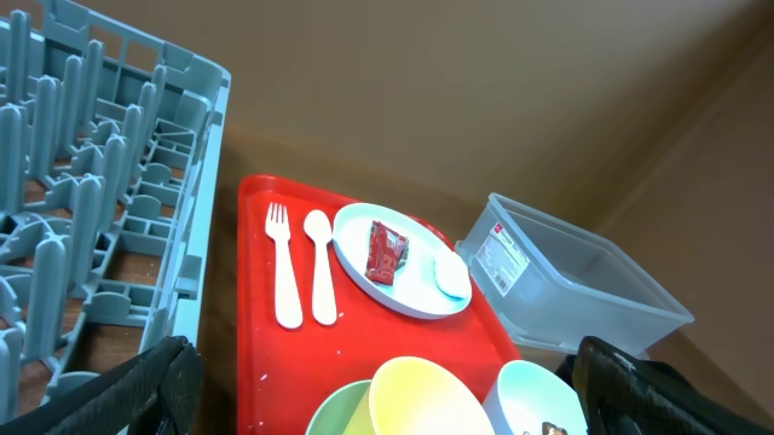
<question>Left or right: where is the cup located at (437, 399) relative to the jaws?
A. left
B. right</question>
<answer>B</answer>
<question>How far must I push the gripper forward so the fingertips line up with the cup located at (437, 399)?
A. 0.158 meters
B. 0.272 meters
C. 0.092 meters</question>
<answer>C</answer>
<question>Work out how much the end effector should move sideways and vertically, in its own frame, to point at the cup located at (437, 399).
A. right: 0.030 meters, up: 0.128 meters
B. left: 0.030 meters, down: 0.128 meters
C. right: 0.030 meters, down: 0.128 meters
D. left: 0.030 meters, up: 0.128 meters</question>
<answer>C</answer>
